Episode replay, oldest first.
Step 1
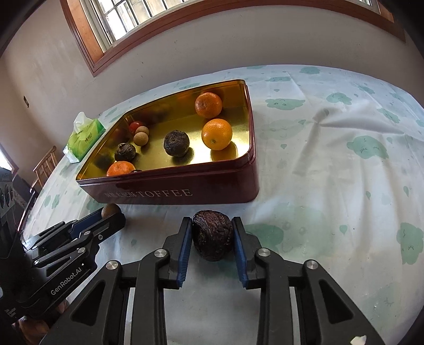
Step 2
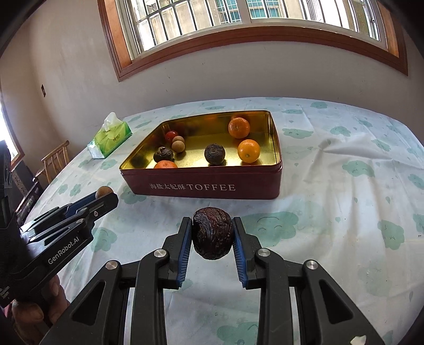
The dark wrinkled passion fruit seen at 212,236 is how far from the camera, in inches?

About 4.0 inches.

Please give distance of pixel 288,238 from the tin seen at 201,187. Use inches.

About 4.7 inches.

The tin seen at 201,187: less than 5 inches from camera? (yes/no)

No.

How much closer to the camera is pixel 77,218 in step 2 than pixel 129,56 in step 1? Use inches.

16.5 inches.

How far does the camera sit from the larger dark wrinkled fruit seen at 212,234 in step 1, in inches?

About 4.0 inches.

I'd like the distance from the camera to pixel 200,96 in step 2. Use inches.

About 27.1 inches.

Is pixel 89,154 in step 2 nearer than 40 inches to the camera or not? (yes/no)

Yes.

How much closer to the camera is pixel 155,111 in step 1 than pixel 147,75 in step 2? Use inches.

16.5 inches.

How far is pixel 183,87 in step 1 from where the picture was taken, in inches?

About 16.3 inches.

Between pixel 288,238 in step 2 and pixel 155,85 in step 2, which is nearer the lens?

Pixel 288,238 in step 2.

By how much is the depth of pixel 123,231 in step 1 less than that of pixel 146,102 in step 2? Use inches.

25.8 inches.

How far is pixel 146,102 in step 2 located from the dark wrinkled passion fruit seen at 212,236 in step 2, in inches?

About 36.8 inches.

